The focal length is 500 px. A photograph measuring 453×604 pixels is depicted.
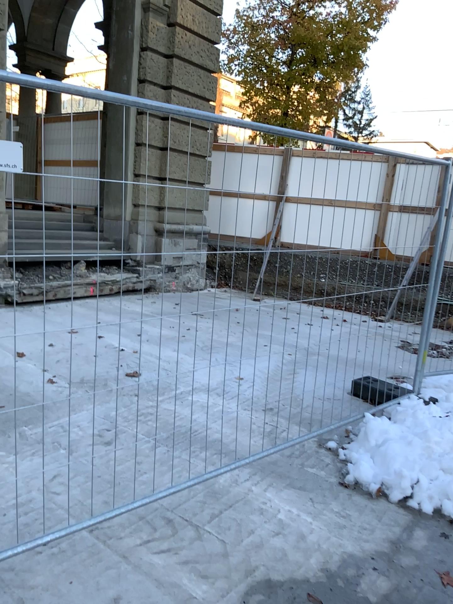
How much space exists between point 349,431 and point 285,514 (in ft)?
3.63

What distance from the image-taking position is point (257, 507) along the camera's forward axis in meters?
2.68

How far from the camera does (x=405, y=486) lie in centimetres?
285

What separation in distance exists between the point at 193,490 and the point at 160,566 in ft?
1.95

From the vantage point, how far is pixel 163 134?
6.87 feet

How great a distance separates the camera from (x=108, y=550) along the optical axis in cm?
230

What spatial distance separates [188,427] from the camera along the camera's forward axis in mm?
3568

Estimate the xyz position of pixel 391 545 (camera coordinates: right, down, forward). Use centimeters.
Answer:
(80, 121, 244)

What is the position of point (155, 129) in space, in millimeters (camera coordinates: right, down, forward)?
(-287, -679, 2068)

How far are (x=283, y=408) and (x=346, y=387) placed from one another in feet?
2.51

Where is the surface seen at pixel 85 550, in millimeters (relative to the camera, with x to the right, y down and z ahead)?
(-635, 1149, 2277)

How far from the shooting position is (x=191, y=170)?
2236 mm

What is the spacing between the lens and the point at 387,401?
413cm

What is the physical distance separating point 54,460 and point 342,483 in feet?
5.42

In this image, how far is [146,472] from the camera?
2.98 metres

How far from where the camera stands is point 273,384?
441 cm

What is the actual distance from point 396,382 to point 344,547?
225 centimetres
